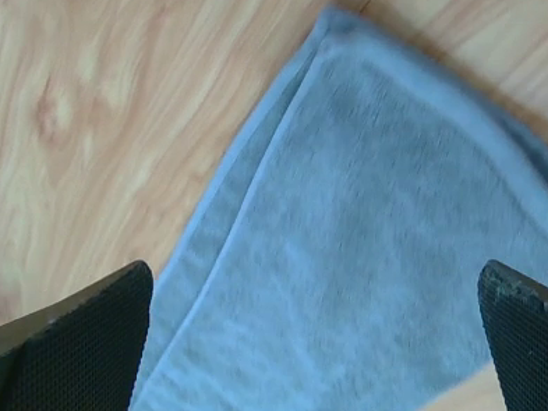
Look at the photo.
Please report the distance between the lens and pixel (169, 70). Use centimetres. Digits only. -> 30.3
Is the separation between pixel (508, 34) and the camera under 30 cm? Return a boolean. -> True
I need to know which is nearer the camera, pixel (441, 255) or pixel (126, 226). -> pixel (441, 255)
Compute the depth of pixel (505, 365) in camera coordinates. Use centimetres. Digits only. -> 12.5
